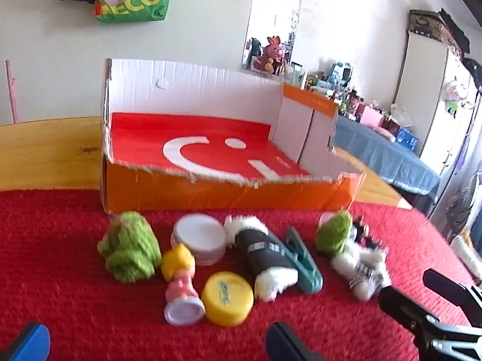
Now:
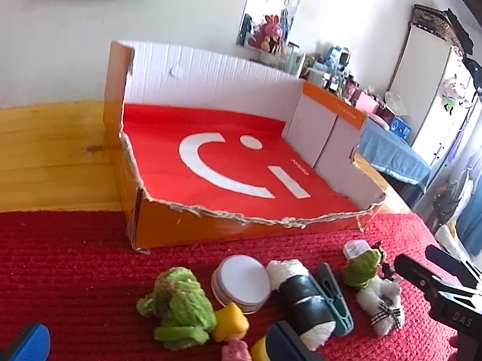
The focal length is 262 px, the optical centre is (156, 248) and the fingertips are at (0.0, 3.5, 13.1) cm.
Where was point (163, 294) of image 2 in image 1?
[114, 228]
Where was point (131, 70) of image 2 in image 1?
[110, 77]
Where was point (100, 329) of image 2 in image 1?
[64, 264]
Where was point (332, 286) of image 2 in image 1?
[298, 245]
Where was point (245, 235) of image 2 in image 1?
[210, 203]
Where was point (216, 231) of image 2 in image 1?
[175, 193]
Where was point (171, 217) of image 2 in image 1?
[130, 177]
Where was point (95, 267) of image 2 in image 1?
[71, 223]
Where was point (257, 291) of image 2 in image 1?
[211, 241]
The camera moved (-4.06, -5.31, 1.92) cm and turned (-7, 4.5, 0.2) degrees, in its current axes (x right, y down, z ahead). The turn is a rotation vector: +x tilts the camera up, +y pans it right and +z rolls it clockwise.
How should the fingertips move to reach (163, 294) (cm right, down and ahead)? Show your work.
Match in image 1: (114, 228)
Lens distortion: small
Corrected for the turn = (114, 228) rotated by (7, -4.5, -0.2) degrees = (92, 195)
Shift in y = 195 - 294 = -99 px
Pixels from centre = 195 - 248 = -53 px
Depth = (focal length * move down - pixels from centre * move ahead) / shift = (262 * (-5.31) - (-53) * 1.92) / (-99) = (-1391.22 - (-101.76)) / (-99) = -1289.46 / (-99) = 13.0 cm
Right of the camera = (x - centre x) * depth / focal length = (163 - 156) * 13.0 / 262 = 0.3 cm
Down from the camera = (y - centre y) * depth / focal length = (294 - 248) * 13.0 / 262 = 2.3 cm
Offset = (right, down, depth) - fingertips = (0.3, 2.3, 13.0) - (0.0, 3.5, 13.1) = (0.3, -1.2, -0.1) cm
Between the fingers? maybe
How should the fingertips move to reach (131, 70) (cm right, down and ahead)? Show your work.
Match in image 1: (110, 77)
Lens distortion: too large to triangulate
Depth: about 15.9 cm
Right of the camera: about -1.8 cm
Down from the camera: about -13.0 cm
Offset = (right, down, depth) - fingertips = (-1.8, -13.0, 15.9) - (0.0, 3.5, 13.1) = (-1.8, -16.5, 2.8) cm
Between the fingers? no
